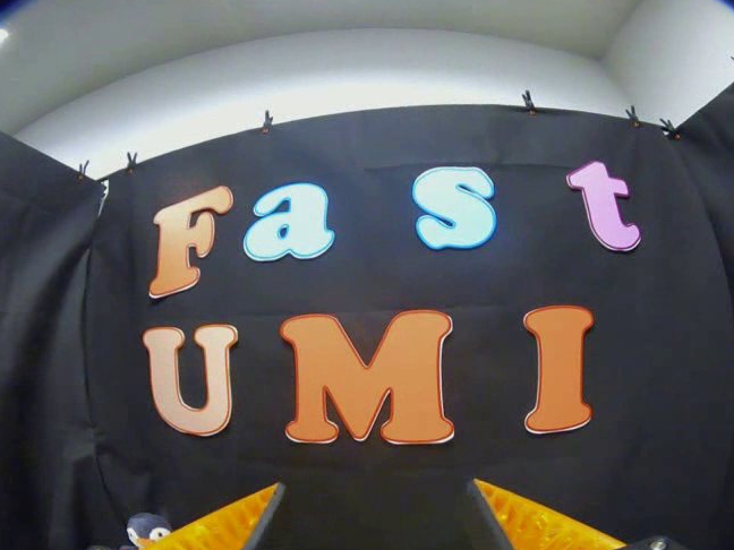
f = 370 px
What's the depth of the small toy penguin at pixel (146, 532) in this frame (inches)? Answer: Approximately 16.9 in.
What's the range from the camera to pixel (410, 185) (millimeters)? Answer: Approximately 870 mm.
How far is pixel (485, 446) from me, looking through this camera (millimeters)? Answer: Close to 648 mm.
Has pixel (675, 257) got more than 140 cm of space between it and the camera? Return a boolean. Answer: false
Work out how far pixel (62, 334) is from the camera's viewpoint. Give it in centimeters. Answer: 83.3 cm.
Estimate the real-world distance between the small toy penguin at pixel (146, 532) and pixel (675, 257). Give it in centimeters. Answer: About 138.6 cm, straight-line.
